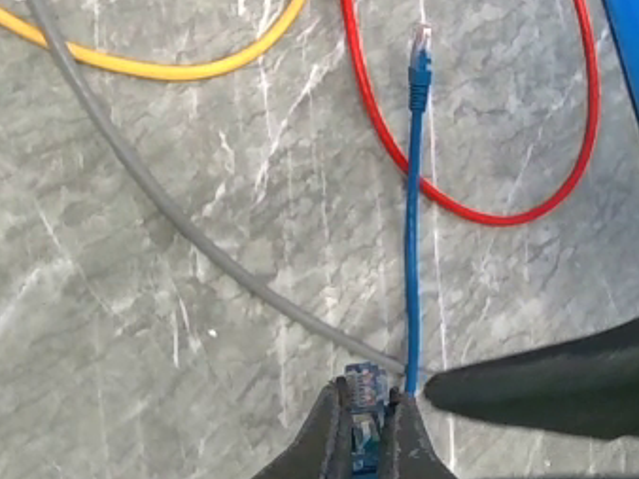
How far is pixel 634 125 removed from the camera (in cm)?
53.3

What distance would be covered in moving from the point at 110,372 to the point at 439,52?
0.842 ft

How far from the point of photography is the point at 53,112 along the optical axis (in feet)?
1.062

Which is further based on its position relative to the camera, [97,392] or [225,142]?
[225,142]

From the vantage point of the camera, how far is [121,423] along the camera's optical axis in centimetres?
32.3

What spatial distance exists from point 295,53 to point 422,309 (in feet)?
0.495

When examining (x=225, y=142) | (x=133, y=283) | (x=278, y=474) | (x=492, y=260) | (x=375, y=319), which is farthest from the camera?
(x=492, y=260)

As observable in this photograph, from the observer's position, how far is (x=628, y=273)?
51.6 cm

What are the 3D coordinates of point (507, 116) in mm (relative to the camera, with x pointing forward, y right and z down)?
(464, 118, -77)

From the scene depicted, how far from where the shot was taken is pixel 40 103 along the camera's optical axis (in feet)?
1.055

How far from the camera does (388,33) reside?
0.420m

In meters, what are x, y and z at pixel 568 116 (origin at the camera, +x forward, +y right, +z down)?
(0.495, 0.168, -0.083)

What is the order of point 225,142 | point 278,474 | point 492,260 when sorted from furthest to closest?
point 492,260, point 225,142, point 278,474

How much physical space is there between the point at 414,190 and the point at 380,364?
9.7cm

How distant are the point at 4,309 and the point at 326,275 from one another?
0.490ft

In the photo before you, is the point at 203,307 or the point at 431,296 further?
the point at 431,296

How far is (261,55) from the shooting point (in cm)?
37.7

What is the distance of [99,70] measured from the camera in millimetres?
335

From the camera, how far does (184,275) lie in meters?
0.344

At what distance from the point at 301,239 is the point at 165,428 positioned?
0.370 feet

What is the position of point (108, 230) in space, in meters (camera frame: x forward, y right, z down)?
(0.330, -0.089, -0.003)

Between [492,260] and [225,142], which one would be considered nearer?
[225,142]

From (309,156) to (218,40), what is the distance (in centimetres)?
6.8
